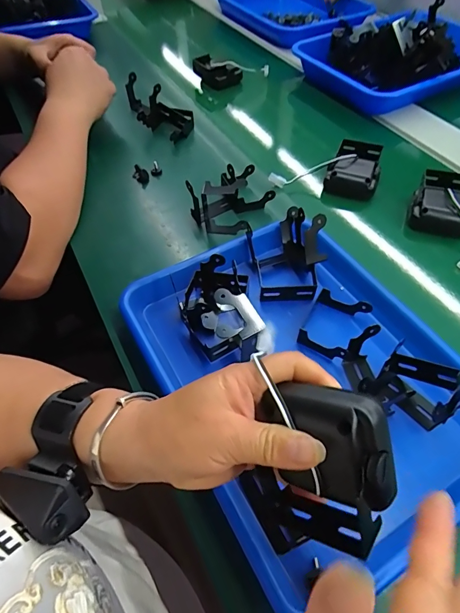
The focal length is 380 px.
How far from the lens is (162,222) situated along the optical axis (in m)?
0.507

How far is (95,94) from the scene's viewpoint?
551mm

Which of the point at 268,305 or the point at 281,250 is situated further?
the point at 281,250

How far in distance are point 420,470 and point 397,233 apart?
1.051ft

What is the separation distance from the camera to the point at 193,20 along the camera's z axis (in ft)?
3.895

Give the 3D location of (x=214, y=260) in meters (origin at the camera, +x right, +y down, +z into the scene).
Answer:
(-0.016, -0.048, 0.390)

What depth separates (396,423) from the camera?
0.332 metres

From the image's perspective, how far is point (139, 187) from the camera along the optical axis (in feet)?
1.820

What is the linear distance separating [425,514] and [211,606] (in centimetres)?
37.5

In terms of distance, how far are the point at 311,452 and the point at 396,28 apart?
30.91 inches

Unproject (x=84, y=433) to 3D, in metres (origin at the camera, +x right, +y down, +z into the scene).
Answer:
(-0.091, 0.080, 0.238)

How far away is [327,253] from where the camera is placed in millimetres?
414

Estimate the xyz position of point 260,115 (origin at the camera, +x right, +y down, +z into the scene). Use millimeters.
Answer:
(102, -649, 1293)

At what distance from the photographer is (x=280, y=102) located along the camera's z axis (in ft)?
4.117

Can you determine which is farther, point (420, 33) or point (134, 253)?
point (420, 33)

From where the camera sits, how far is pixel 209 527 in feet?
1.539

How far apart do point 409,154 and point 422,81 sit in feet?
0.427

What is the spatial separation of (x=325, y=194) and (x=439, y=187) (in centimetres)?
14.8

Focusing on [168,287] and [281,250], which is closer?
[168,287]

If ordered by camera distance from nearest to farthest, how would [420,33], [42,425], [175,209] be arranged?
[42,425], [175,209], [420,33]

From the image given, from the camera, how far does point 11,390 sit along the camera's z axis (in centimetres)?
27.1

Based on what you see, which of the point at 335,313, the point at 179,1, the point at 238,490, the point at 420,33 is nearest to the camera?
the point at 238,490

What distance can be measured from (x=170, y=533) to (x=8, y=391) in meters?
0.310
